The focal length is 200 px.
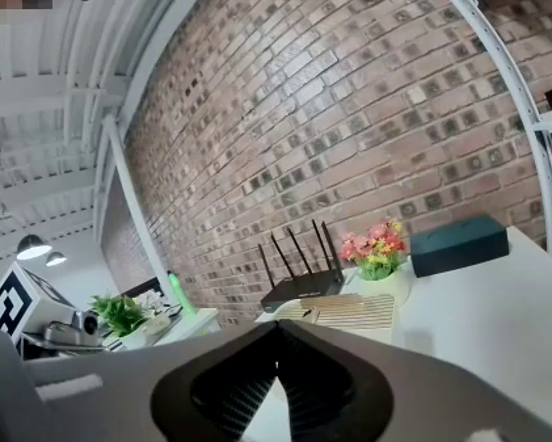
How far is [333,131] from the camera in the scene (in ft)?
1.944

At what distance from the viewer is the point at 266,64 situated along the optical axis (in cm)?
64.5

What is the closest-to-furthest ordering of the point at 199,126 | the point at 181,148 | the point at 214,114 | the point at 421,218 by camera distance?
the point at 421,218 → the point at 214,114 → the point at 199,126 → the point at 181,148

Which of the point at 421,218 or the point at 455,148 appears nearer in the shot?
the point at 455,148

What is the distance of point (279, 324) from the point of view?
0.322ft

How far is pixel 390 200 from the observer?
0.549 metres

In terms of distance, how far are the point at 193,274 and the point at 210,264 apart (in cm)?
29.5

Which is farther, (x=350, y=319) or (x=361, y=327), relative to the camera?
(x=350, y=319)

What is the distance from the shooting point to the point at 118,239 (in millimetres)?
2537

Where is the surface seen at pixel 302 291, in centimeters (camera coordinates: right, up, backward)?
(7.8, -21.3, -57.1)

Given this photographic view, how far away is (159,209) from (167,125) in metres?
0.647

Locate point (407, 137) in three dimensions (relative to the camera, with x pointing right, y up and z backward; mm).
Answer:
(367, 240, -474)

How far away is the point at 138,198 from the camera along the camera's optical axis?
5.488 ft

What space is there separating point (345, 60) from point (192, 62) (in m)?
0.819

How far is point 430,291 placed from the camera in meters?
0.346

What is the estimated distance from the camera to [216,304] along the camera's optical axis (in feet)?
4.332

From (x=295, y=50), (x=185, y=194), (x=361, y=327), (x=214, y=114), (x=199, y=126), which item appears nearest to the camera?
(x=361, y=327)

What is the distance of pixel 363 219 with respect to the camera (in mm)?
613

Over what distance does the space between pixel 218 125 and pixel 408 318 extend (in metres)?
0.988

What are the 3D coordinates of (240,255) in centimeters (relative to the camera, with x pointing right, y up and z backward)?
(-18.3, -17.5, -100.7)

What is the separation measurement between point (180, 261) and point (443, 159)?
65.15 inches

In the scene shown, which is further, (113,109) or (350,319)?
(113,109)

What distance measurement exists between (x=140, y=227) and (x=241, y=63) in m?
1.331
